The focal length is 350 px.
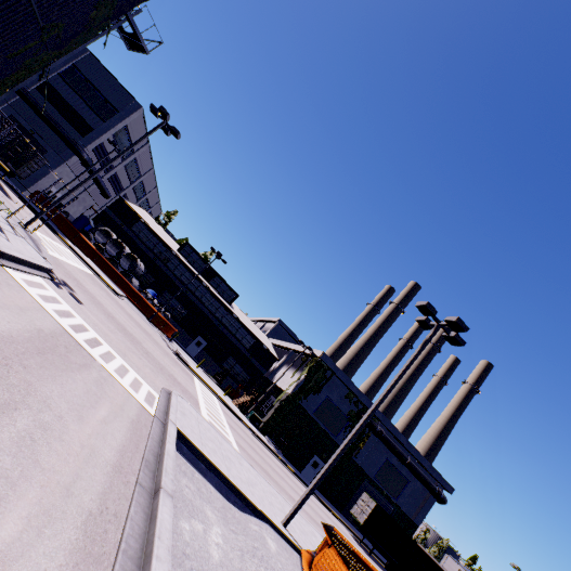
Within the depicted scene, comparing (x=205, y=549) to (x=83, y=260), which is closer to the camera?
(x=205, y=549)

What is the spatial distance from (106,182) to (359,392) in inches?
1602

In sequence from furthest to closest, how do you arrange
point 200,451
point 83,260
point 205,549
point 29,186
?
point 29,186, point 83,260, point 200,451, point 205,549

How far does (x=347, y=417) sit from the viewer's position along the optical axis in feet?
132

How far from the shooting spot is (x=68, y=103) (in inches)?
1323

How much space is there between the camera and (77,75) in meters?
34.2

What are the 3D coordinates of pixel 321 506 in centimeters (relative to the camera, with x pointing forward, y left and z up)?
(3131, -290, -1899)

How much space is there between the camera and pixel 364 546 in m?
34.0

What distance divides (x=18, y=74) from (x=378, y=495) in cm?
4711

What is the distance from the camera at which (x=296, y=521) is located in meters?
15.1

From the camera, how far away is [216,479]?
39.6 ft

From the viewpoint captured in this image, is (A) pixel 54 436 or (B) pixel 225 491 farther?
(B) pixel 225 491

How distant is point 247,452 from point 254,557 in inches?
506

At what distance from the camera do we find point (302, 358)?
44.8 meters

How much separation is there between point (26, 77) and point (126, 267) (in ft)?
92.5

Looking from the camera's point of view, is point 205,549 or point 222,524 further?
point 222,524

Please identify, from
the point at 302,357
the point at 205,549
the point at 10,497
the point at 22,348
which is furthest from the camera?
the point at 302,357

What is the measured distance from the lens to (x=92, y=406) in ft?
25.0

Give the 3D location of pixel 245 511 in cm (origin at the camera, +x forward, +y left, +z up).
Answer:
(1154, 136, -728)

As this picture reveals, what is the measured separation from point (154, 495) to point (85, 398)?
2.70 m

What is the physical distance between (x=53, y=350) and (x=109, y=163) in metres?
14.4

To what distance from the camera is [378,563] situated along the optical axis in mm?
32814

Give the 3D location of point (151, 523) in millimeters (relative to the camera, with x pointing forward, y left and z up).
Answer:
(5681, 2202, -3841)
